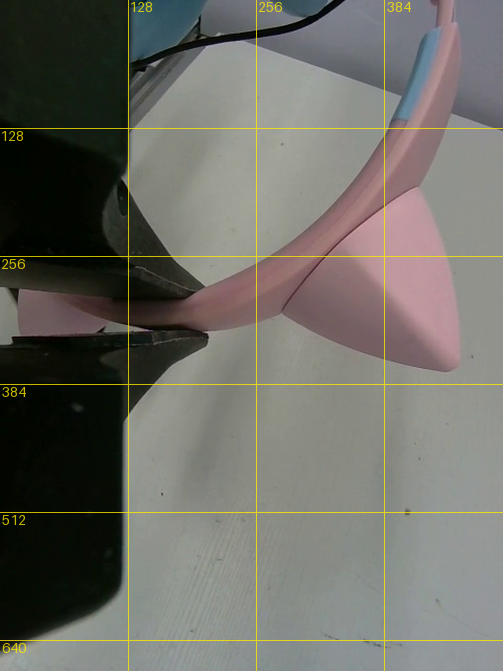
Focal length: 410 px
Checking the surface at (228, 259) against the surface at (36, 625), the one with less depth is the surface at (36, 625).
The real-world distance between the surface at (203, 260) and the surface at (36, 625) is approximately 19.1 inches.
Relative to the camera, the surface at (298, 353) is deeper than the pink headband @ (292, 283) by 13.6 inches.
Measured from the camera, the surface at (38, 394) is 1.2 inches away.
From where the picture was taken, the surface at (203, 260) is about 19.7 inches away.
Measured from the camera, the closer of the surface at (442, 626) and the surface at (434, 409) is the surface at (442, 626).
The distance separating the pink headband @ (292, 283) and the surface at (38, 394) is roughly 3.4 inches.
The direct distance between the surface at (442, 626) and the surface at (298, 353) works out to 10.8 inches.
